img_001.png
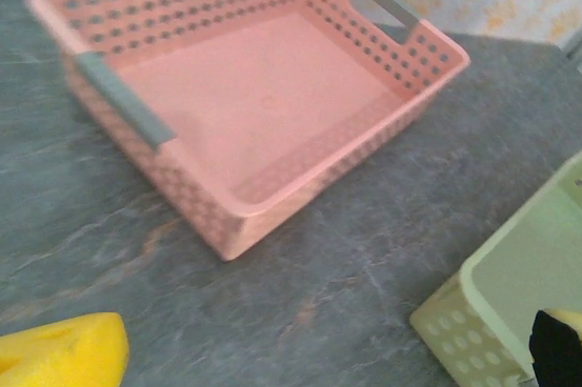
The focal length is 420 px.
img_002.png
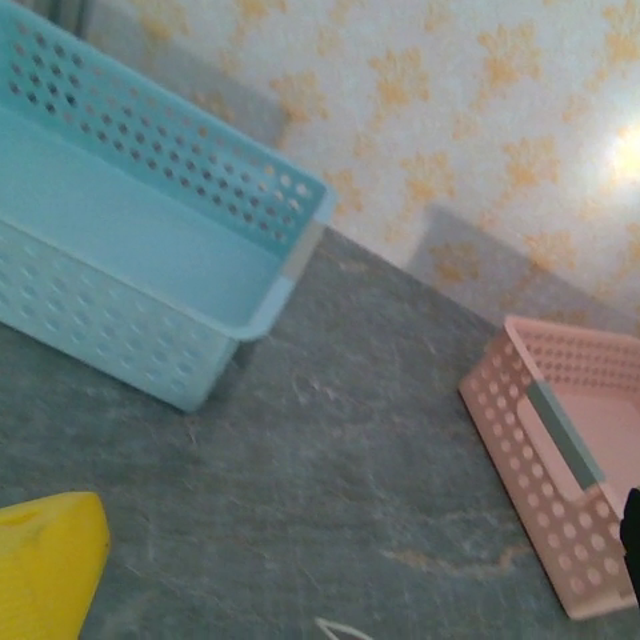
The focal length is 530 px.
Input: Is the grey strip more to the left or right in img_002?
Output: Right.
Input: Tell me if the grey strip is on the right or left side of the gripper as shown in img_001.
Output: Left.
